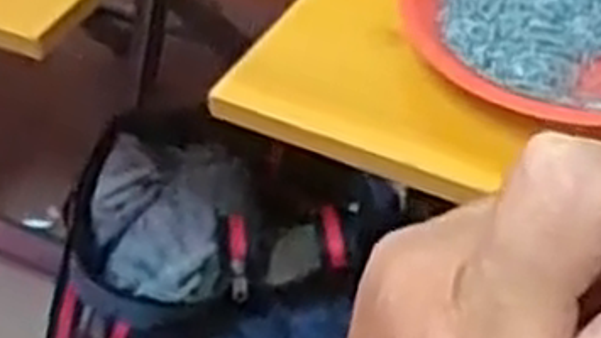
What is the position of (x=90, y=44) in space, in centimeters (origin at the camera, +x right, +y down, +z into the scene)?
(-22.0, -13.1, 129.6)

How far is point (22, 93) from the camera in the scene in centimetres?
127.6

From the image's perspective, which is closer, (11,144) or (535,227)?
(535,227)

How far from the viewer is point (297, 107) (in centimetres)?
62.6

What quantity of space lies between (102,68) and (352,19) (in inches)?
27.63

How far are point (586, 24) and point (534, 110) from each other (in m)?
0.061

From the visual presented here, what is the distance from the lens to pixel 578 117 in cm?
55.7

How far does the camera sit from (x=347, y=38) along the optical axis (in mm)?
646

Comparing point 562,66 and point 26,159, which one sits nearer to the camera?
point 562,66

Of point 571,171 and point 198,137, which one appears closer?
point 571,171

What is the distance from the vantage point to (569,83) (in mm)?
575

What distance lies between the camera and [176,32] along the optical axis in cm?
105.9

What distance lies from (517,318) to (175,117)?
2.711 feet

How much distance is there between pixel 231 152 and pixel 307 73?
0.404 metres

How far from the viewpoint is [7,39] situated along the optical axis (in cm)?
66.5

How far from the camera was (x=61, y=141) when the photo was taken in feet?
4.314

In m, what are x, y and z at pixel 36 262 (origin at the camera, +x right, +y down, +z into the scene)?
(-0.265, 0.094, 1.255)

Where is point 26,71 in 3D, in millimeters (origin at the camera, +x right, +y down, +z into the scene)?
(-282, -100, 1273)

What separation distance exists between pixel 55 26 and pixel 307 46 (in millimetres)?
143

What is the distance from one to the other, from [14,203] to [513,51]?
0.834 meters

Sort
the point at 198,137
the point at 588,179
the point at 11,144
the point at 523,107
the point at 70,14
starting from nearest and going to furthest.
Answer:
the point at 588,179
the point at 523,107
the point at 70,14
the point at 198,137
the point at 11,144

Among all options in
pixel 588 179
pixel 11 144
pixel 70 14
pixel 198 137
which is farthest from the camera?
pixel 11 144

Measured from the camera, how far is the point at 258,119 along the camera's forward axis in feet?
2.038
